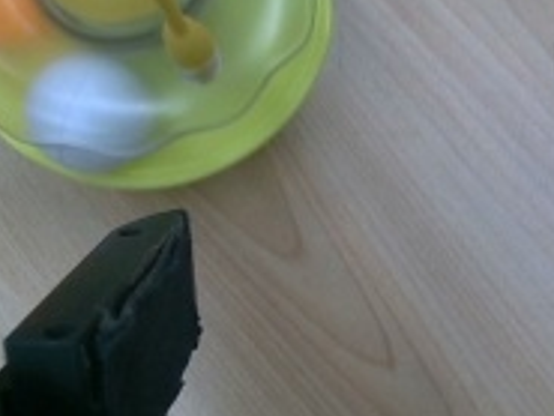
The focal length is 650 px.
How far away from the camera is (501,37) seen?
7.65 inches

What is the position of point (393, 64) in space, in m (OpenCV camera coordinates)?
(0.035, -0.043, 0.193)

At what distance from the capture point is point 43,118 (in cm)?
13.9

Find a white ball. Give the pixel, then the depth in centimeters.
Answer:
[79, 103], 13.8 centimeters

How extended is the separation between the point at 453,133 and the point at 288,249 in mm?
60

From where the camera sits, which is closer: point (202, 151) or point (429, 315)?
point (202, 151)

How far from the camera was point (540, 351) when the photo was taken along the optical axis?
0.587ft

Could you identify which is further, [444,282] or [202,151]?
[444,282]

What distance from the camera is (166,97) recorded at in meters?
0.139

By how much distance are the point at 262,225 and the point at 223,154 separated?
0.138 ft

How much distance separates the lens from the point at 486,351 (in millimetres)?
179

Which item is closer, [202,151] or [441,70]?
[202,151]

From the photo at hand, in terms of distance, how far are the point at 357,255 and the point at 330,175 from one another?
0.96 inches

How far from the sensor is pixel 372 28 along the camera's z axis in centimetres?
19.5

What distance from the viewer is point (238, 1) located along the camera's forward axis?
0.456 feet

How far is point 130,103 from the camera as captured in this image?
13.9 cm

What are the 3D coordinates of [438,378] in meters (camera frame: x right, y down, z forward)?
(0.045, 0.048, 0.178)

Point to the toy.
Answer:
[124, 7]

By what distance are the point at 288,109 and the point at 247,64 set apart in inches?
0.57
